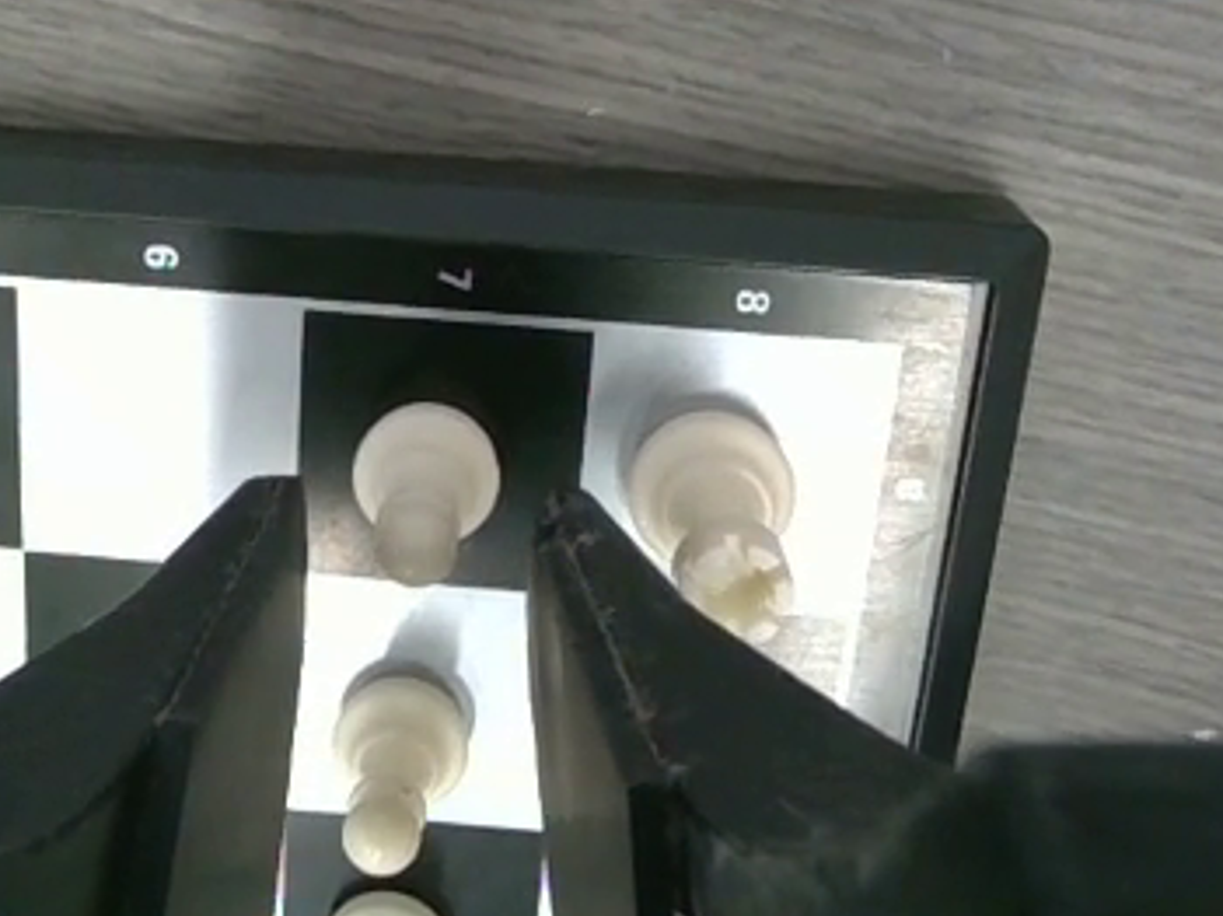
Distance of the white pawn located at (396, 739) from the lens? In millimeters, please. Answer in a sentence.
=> The white pawn located at (396, 739) appears at a camera distance of 171 mm.
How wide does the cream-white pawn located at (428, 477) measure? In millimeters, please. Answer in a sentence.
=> Edge to edge, the cream-white pawn located at (428, 477) spans 15 mm.
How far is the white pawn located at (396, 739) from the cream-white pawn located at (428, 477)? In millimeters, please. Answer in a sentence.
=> The direct distance between the white pawn located at (396, 739) and the cream-white pawn located at (428, 477) works out to 32 mm.
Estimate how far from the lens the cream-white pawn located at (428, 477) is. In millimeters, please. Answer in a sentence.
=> Relative to the camera, the cream-white pawn located at (428, 477) sits at a depth of 163 mm.
